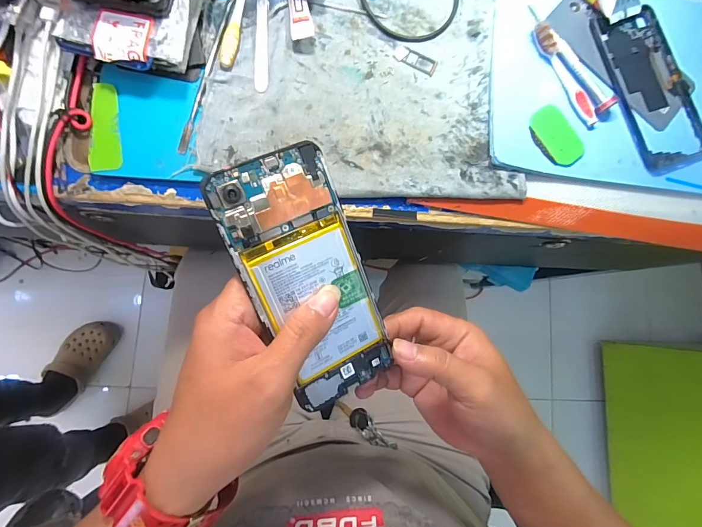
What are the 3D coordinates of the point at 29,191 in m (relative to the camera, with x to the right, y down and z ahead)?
(-0.259, -0.058, 0.303)

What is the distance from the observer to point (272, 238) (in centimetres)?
21.5

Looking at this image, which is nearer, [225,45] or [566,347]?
[225,45]

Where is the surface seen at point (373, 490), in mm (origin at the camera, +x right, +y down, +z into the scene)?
(19, 199, 334)

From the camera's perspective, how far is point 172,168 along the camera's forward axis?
311 mm

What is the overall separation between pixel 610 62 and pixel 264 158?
1.174 feet

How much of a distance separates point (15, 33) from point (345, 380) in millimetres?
368

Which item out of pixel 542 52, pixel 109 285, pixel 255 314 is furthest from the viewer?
pixel 109 285

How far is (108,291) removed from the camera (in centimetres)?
109.0

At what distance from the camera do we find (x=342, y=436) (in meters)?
0.492

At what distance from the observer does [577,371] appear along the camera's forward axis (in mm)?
1184

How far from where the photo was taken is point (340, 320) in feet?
0.781

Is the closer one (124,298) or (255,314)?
(255,314)

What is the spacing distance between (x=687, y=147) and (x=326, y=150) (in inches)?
13.78

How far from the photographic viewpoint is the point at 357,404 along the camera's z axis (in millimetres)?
533

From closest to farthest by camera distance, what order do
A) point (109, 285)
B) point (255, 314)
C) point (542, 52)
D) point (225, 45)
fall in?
point (255, 314)
point (225, 45)
point (542, 52)
point (109, 285)

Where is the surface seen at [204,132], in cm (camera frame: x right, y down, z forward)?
(-12.4, -11.1, 31.7)

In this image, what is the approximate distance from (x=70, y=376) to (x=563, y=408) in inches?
55.03

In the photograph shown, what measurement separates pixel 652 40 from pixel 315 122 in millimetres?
347

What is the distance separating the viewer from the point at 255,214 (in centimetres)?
20.9

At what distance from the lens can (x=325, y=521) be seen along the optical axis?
31.7cm

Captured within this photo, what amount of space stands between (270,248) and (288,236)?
0.012 meters
